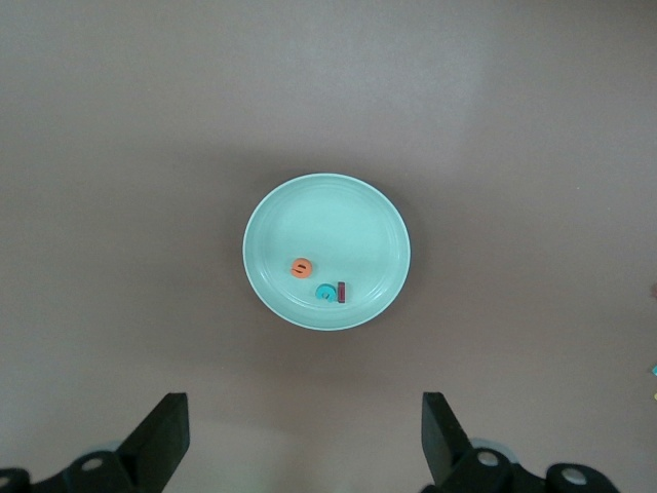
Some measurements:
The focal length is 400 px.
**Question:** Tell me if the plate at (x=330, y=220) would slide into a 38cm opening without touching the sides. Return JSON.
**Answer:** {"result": true}

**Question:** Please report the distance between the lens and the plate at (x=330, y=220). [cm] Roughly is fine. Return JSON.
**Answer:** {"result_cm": 48}

